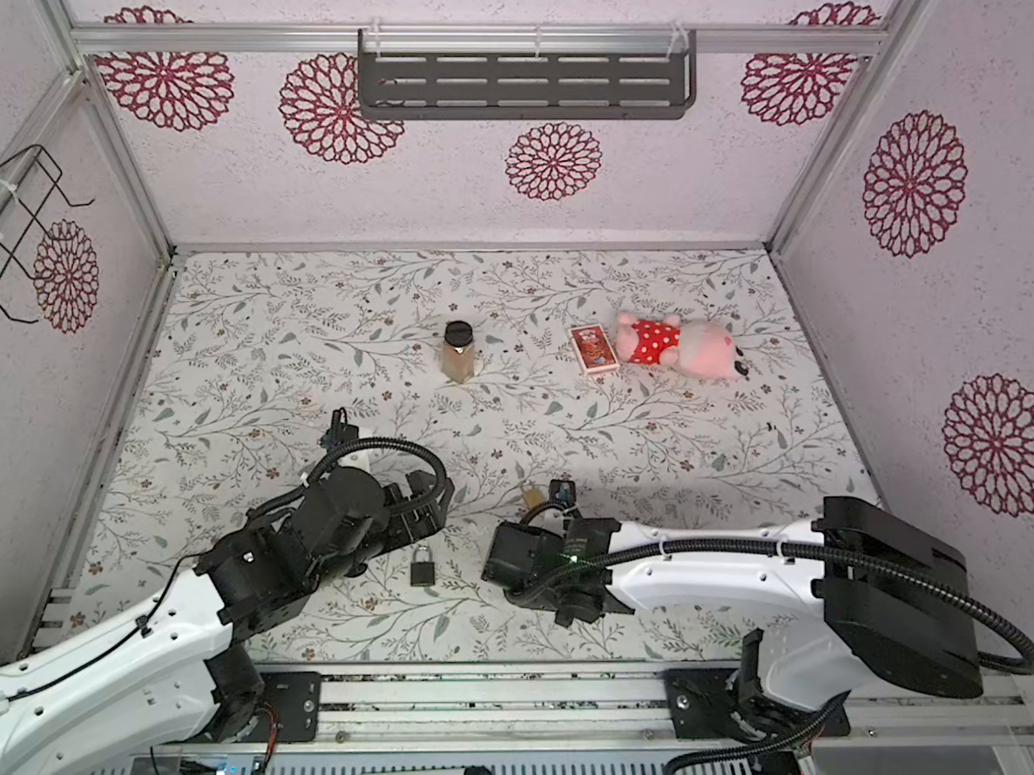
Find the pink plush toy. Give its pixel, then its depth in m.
(706, 350), 1.008 m
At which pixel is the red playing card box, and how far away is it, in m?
(591, 344), 1.071 m
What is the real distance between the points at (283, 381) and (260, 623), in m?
0.532
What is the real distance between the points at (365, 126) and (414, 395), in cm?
45.6
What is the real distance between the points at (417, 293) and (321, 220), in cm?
24.4
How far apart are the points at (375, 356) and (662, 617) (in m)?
0.561
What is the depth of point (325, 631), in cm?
80.9
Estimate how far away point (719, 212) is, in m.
1.240
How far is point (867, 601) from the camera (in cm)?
42.5
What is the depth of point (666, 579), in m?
0.531
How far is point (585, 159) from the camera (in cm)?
114.9
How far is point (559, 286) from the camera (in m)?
1.180
